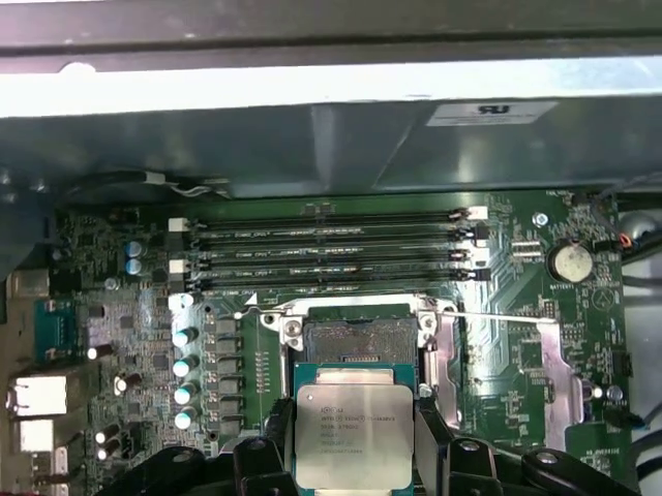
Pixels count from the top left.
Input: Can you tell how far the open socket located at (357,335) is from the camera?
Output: Approximately 21.3 cm
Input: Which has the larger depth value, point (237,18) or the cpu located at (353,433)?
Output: The cpu located at (353,433)
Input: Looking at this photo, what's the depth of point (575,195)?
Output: Approximately 22.0 cm
